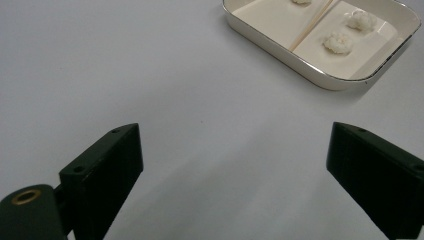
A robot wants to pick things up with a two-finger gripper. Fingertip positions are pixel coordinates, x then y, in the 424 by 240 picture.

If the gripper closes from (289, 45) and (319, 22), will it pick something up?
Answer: No

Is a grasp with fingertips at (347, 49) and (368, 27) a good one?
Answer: No

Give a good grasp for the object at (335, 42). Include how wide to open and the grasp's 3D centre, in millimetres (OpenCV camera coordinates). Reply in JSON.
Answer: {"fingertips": [[310, 38], [360, 59]], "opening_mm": 47, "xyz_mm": [113, -66, 199]}

